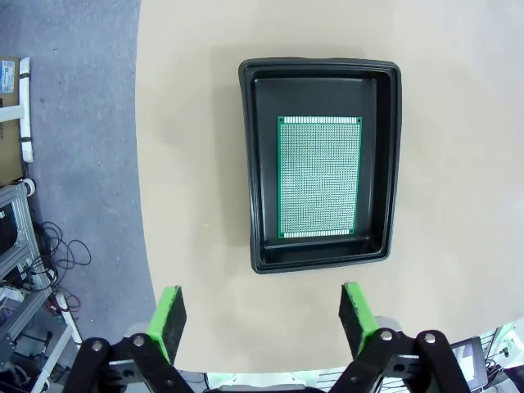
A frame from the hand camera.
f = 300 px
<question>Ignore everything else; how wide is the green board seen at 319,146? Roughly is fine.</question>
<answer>Around 3 inches.</answer>
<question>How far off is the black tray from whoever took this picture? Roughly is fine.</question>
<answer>Around 10 inches.</answer>
